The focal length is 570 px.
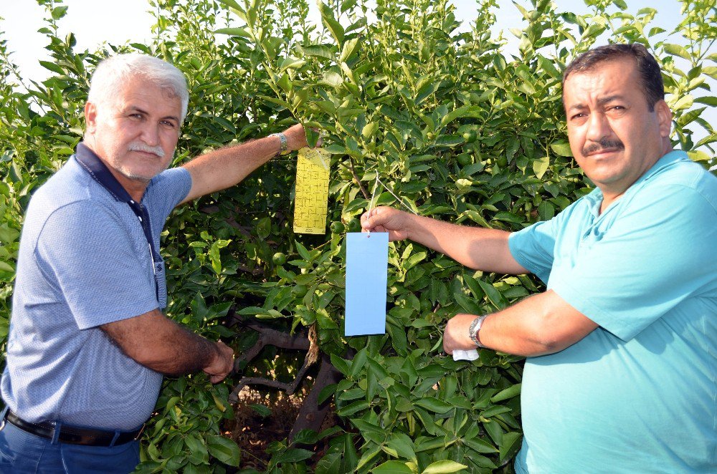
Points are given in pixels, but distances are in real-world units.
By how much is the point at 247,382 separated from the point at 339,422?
2.32 ft

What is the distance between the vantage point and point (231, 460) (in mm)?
1971

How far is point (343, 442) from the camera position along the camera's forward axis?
2047 mm

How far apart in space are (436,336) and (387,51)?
1.31m

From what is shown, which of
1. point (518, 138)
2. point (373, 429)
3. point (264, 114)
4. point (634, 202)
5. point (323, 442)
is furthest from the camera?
point (323, 442)

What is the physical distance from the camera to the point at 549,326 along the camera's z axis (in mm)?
1412

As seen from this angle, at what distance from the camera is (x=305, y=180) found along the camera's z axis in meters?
2.20

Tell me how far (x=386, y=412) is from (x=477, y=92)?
4.29ft

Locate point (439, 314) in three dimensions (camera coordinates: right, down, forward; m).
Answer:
(0.27, 0.26, 1.90)

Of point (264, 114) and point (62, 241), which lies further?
point (264, 114)

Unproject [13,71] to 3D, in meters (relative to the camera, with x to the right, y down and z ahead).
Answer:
(-1.88, -0.90, 3.14)

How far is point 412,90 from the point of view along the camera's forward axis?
214 cm

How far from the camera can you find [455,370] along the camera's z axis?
71.5 inches

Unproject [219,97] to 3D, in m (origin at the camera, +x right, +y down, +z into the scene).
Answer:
(-0.64, -0.64, 2.63)

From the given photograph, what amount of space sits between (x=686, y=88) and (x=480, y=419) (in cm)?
133

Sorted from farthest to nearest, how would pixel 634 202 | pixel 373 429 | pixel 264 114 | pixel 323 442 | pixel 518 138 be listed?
pixel 323 442
pixel 264 114
pixel 518 138
pixel 373 429
pixel 634 202

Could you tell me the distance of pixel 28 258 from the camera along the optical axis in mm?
1714

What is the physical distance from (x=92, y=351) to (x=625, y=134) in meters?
1.66

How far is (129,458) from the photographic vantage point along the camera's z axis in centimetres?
199

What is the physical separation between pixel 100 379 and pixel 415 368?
3.19 ft

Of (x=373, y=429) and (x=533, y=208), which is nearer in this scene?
(x=373, y=429)

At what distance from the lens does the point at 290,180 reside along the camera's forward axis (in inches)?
107

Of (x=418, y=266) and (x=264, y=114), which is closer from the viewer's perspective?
(x=418, y=266)
